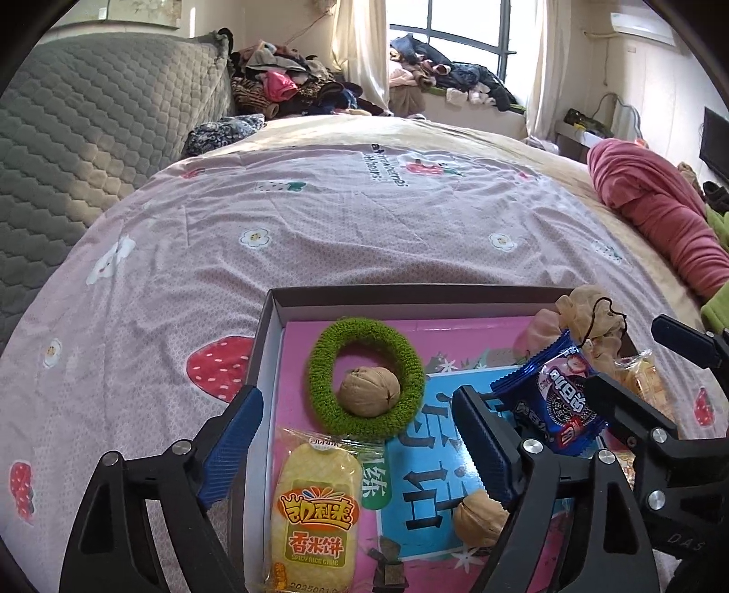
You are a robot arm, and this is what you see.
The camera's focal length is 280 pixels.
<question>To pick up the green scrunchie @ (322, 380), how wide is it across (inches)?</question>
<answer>To grasp the green scrunchie @ (322, 380), the gripper must open about 2.7 in.</answer>
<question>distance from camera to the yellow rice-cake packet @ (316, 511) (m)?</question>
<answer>The distance between the lens and the yellow rice-cake packet @ (316, 511) is 0.101 m.</answer>
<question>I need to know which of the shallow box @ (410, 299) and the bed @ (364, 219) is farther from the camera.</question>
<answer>Between the shallow box @ (410, 299) and the bed @ (364, 219), the more distant from the lens is the bed.</answer>
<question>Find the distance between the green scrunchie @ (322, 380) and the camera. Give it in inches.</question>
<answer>The range from the camera to the green scrunchie @ (322, 380) is 6.2 in.</answer>
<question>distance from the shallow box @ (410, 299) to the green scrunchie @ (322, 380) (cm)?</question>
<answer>The real-world distance between the shallow box @ (410, 299) and the green scrunchie @ (322, 380) is approximately 9.0 cm.</answer>
